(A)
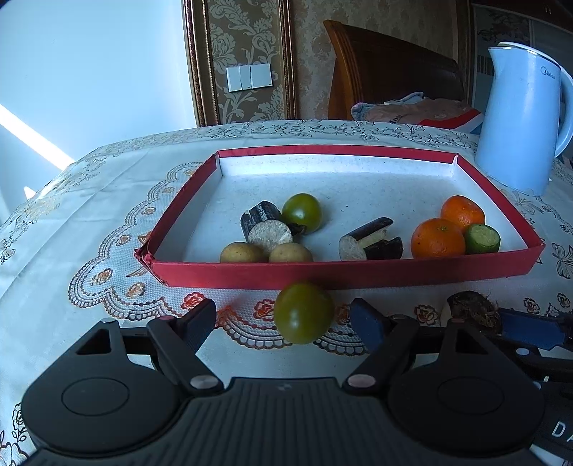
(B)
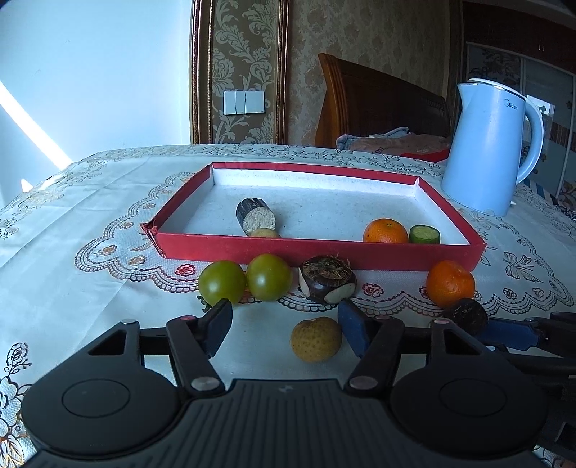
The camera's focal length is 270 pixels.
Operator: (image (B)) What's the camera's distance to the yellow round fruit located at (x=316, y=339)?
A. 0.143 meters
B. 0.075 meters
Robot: A. 0.143 meters
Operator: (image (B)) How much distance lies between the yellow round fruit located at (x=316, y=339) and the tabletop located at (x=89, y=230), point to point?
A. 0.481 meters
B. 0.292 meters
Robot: B. 0.292 meters
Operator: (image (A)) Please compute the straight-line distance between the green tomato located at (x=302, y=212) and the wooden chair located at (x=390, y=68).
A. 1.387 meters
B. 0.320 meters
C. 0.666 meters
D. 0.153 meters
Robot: A. 1.387 meters
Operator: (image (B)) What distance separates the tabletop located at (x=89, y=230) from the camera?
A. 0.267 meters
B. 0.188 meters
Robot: A. 0.267 meters
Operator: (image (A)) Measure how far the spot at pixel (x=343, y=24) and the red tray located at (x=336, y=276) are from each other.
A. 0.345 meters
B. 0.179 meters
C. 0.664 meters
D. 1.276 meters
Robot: D. 1.276 meters
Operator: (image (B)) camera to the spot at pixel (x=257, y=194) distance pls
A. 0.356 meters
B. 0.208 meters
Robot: A. 0.356 meters
